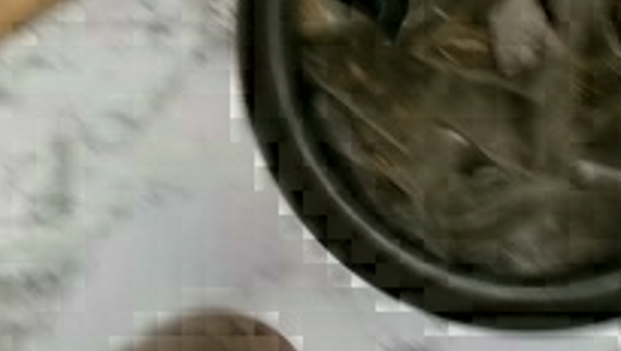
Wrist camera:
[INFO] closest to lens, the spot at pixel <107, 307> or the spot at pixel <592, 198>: The spot at pixel <592, 198>.
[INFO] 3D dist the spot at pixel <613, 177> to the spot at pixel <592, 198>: 8mm.
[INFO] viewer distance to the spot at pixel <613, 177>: 226mm.
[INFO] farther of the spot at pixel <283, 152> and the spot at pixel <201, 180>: The spot at pixel <201, 180>.
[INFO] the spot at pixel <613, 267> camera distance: 236mm.
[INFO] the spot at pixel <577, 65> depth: 226mm.
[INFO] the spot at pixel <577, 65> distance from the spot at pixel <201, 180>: 205mm.
